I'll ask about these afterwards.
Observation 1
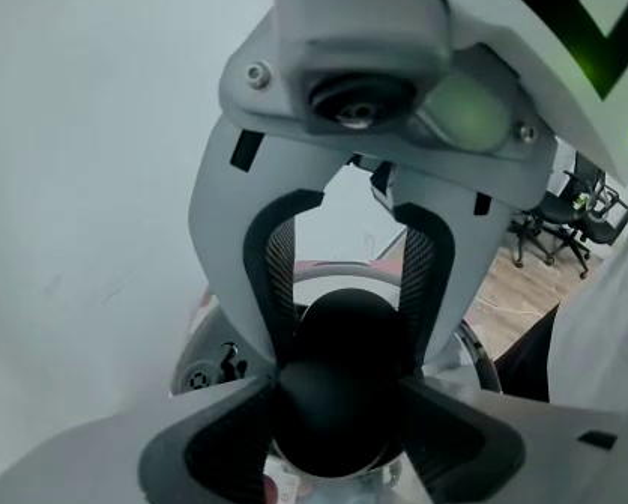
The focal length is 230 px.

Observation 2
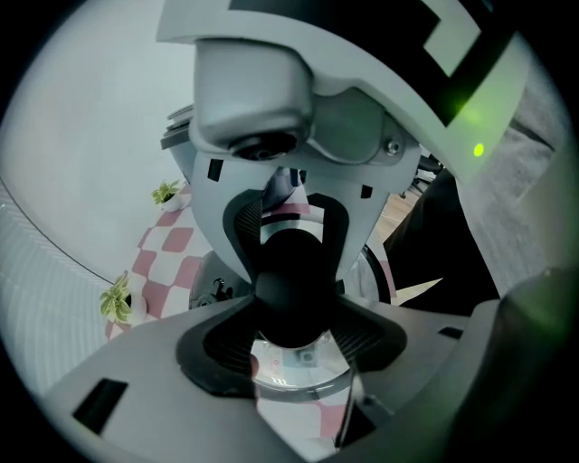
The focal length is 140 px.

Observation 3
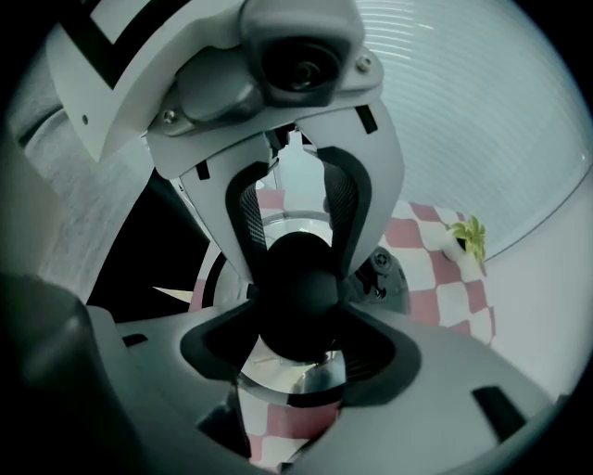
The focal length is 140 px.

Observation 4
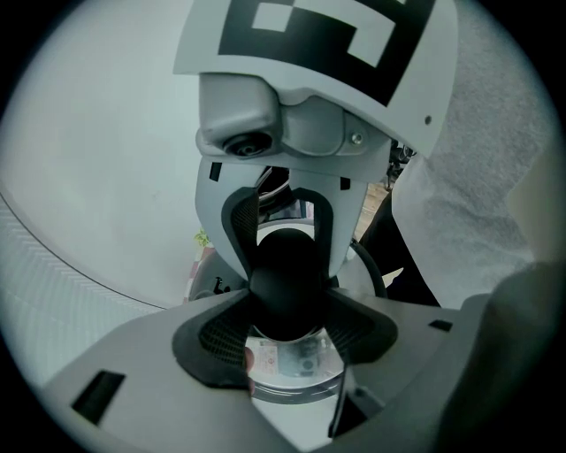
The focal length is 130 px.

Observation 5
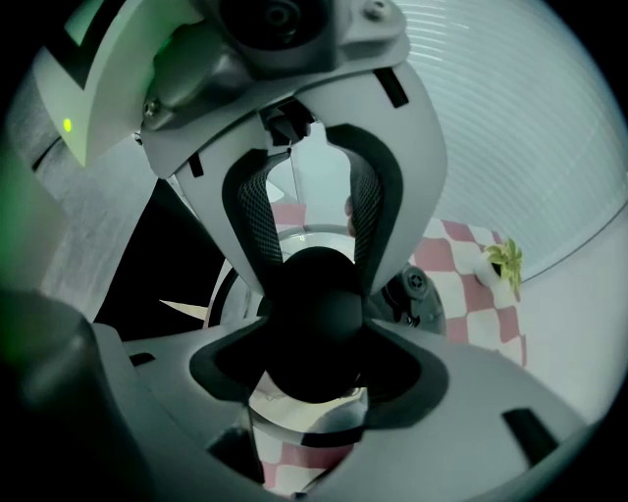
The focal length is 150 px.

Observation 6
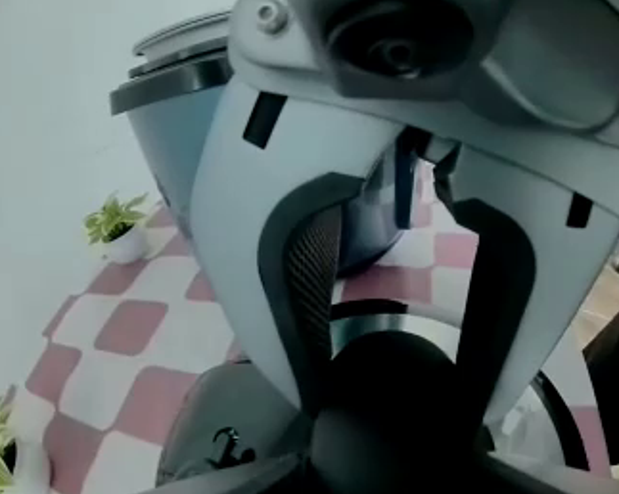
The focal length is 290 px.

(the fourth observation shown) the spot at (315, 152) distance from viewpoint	6.5 cm.
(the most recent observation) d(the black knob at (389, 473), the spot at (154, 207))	53.7 cm.
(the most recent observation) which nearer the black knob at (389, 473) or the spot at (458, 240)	The black knob at (389, 473).
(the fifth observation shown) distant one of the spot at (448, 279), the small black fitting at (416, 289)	The spot at (448, 279).
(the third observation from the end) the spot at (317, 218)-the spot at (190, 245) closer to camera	The spot at (317, 218).
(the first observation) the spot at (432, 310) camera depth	9.8 cm.
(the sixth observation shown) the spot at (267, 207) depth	9.2 cm.
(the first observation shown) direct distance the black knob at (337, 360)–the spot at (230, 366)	6.1 cm.
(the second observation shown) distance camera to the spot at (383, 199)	7.9 cm.
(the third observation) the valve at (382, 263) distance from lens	11.8 cm.
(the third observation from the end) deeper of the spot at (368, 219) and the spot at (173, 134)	The spot at (368, 219).
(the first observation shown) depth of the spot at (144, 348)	39.8 cm.
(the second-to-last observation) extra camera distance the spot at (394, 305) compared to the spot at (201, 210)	3.0 cm.
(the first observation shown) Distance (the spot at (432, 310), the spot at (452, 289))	1.4 cm.
